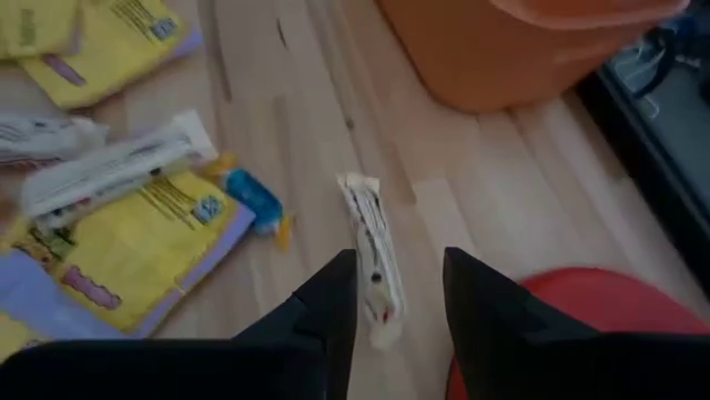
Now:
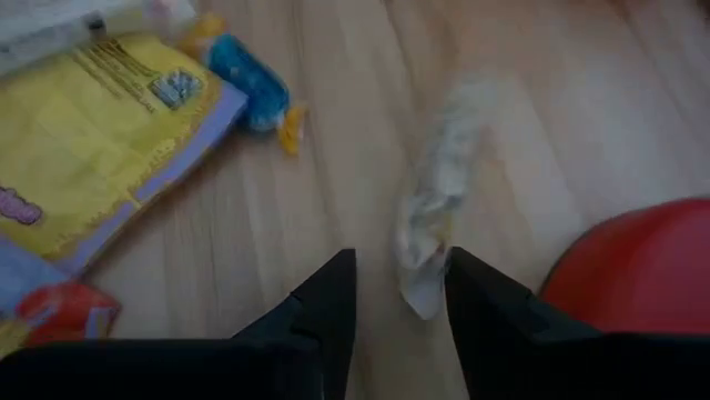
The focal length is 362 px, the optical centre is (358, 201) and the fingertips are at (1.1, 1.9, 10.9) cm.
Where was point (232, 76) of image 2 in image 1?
[244, 198]
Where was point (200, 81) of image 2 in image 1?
[222, 205]
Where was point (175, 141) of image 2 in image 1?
[206, 246]
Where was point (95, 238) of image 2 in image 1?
[154, 316]
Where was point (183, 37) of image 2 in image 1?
[209, 170]
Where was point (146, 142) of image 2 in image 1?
[188, 248]
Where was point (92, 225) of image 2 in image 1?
[151, 307]
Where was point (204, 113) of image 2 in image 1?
[226, 226]
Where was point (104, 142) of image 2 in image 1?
[162, 250]
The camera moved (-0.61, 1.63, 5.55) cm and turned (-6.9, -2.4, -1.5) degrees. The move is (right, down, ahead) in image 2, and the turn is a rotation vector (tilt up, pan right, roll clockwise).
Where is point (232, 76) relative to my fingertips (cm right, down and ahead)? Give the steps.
In image 1: (244, 198)
Lens distortion: small
Without the rotation = (244, 198) rotated by (6.9, 2.4, 1.5) degrees = (260, 152)
Shift in y = 152 - 76 = 76 px
Pixels from centre = 152 - 201 = -49 px
Depth = (focal length * move down - pixels from centre * move ahead) / shift = (362 * 1.63 - (-49) * 5.55) / 76 = (590.06 - (-271.95)) / 76 = 862.01 / 76 = 11.3 cm
Right of the camera = (x - centre x) * depth / focal length = (232 - 358) * 11.3 / 362 = -3.9 cm
Down from the camera = (y - centre y) * depth / focal length = (76 - 201) * 11.3 / 362 = -3.9 cm
From the fingertips = (right, down, depth) - fingertips = (-3.9, -3.9, 11.3) - (1.1, 1.9, 10.9) = (-5.0, -5.8, 0.4) cm
Between the fingers? no
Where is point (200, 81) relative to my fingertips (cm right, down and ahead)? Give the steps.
In image 1: (222, 205)
Lens distortion: small
Without the rotation = (222, 205) rotated by (6.9, 2.4, 1.5) degrees = (239, 158)
Shift in y = 158 - 81 = 77 px
Pixels from centre = 158 - 201 = -43 px
Depth = (focal length * move down - pixels from centre * move ahead) / shift = (362 * 1.63 - (-43) * 5.55) / 77 = (590.06 - (-238.65)) / 77 = 828.71 / 77 = 10.8 cm
Right of the camera = (x - centre x) * depth / focal length = (200 - 358) * 10.8 / 362 = -4.7 cm
Down from the camera = (y - centre y) * depth / focal length = (81 - 201) * 10.8 / 362 = -3.6 cm
From the fingertips = (right, down, depth) - fingertips = (-4.7, -3.6, 10.8) - (1.1, 1.9, 10.9) = (-5.8, -5.5, -0.1) cm
Between the fingers? no
